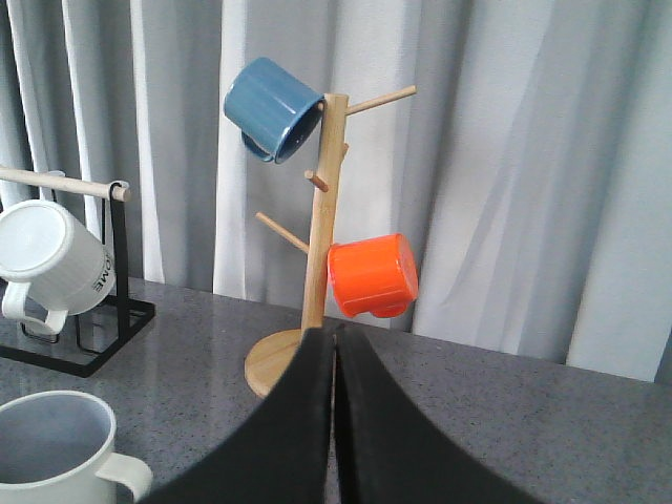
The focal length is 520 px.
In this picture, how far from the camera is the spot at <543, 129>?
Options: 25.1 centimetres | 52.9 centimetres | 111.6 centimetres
52.9 centimetres
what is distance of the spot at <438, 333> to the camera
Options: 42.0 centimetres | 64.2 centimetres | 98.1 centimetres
64.2 centimetres
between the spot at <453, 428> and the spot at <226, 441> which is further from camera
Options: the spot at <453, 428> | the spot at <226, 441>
the spot at <453, 428>
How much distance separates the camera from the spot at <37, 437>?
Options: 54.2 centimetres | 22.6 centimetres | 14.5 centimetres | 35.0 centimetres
35.0 centimetres
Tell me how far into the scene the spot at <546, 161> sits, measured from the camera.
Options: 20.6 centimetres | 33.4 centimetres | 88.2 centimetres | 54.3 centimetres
54.3 centimetres
